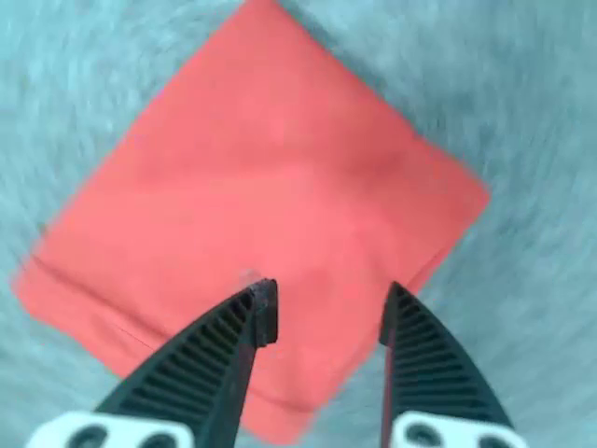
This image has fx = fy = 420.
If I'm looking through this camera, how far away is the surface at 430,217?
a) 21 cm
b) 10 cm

a) 21 cm

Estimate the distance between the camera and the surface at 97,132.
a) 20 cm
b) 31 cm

a) 20 cm

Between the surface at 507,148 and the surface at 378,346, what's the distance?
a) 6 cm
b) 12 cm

b) 12 cm

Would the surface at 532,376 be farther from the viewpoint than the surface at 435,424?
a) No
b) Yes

b) Yes

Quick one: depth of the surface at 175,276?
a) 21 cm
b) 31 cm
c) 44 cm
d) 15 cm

a) 21 cm

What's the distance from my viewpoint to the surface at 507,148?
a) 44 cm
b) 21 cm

b) 21 cm

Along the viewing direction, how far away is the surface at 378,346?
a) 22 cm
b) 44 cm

a) 22 cm

